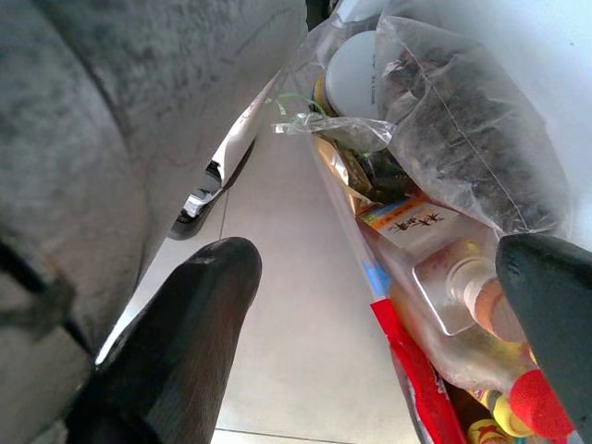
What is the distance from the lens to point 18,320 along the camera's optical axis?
0.183ft

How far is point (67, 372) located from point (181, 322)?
0.83 inches

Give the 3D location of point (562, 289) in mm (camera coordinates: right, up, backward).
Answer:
(55, -15, -77)

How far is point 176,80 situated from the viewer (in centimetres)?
8.1

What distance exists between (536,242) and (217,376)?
7.9 centimetres

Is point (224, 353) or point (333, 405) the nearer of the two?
point (224, 353)

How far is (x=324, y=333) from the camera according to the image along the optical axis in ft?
1.987

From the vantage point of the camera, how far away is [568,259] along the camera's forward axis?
79mm

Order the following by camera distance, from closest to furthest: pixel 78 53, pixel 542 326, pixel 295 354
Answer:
pixel 78 53, pixel 542 326, pixel 295 354

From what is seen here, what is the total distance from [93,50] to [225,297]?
2.00 inches

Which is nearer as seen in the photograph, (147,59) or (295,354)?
(147,59)

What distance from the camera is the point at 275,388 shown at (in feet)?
1.999

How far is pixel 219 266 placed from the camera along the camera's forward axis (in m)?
0.080

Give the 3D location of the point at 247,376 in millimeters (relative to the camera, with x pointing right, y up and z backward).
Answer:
(-82, -261, -608)

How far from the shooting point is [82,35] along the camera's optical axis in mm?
61

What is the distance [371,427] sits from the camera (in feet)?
2.032

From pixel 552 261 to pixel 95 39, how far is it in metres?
0.101
